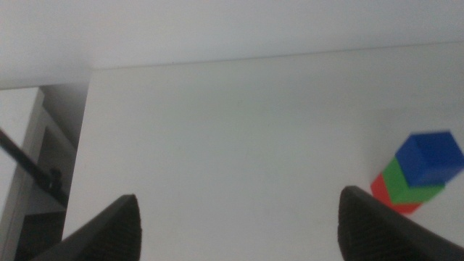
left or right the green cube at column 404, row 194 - right
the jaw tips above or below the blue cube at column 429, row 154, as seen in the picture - below
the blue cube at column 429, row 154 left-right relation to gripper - right
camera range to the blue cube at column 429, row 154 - 37.7 centimetres
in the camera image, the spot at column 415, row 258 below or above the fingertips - below
